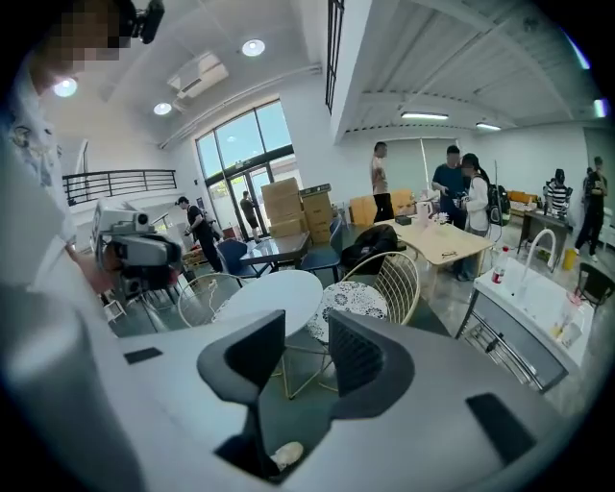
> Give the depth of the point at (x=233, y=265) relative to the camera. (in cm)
Maybe 146.1 cm.
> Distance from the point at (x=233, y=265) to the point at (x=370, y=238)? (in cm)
About 142.7 cm apart.
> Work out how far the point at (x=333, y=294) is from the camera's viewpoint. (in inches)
About 30.9 in from the camera.
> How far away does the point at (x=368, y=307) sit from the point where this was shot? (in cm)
I'd estimate 64.7 cm.
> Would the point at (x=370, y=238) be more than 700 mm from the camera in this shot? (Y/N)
Y
